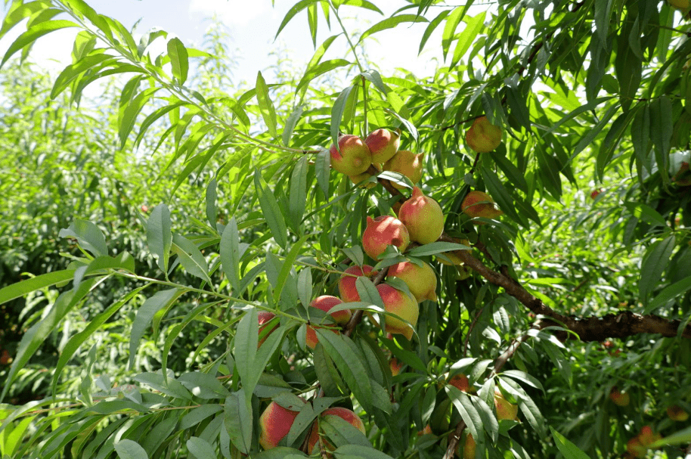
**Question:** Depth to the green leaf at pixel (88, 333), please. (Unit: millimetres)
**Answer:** 568 mm

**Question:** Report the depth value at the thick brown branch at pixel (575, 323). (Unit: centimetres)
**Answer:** 101.4 cm

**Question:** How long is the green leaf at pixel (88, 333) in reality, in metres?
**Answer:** 0.122 m

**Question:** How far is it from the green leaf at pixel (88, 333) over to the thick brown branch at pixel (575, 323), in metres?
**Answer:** 0.737 m

